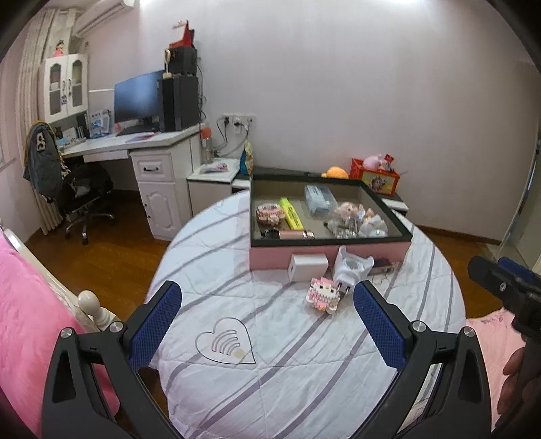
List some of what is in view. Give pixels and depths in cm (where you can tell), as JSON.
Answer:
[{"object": "pink tube", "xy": [295, 234], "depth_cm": 30.5}, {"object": "round striped cushion", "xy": [278, 354], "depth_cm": 19.5}, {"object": "clear case", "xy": [319, 199]}, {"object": "yellow highlighter", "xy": [290, 214], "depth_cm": 40.4}, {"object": "white charger cube", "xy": [308, 267], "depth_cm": 27.6}, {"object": "office chair", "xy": [78, 189]}]

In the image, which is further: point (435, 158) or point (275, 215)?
point (435, 158)

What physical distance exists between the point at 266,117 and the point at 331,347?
143.5cm

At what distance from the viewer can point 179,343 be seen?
19.5cm

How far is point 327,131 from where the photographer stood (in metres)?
1.331

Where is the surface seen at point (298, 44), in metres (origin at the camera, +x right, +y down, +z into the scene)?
(0.216, -1.188, 0.998)

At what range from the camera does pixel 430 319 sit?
0.214 metres

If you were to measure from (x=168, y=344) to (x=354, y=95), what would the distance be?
157.6 centimetres

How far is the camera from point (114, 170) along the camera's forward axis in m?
1.695

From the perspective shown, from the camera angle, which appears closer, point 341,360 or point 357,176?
point 341,360

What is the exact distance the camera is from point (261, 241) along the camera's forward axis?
279 millimetres

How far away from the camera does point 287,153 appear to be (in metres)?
1.461

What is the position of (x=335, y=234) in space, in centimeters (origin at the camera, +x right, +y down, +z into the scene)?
(12.7, 2.2, 36.5)

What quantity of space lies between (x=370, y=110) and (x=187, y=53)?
129.2 cm

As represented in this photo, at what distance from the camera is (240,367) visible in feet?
0.591

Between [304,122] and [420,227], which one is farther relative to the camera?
[420,227]

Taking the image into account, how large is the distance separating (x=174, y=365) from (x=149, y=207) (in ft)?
4.167

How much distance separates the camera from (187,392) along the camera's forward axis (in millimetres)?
150
